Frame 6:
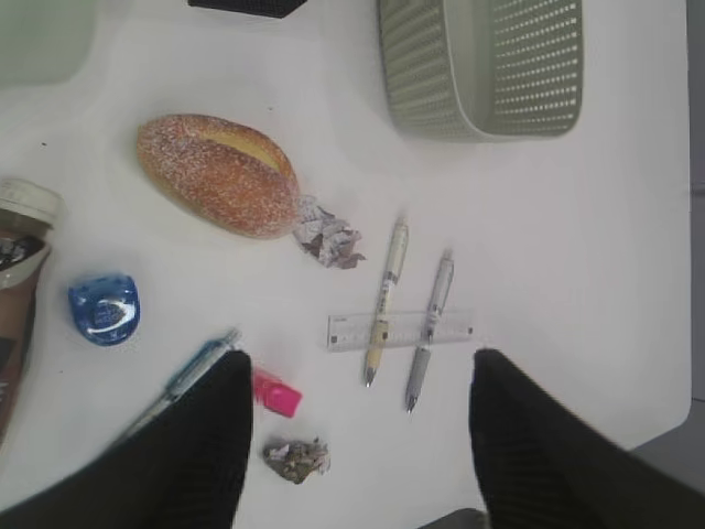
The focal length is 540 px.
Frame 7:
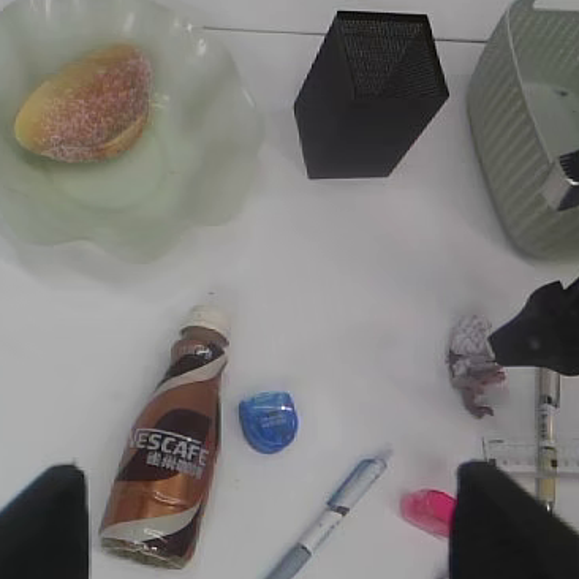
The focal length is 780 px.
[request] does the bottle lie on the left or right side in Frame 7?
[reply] Left.
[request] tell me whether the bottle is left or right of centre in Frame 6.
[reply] Left.
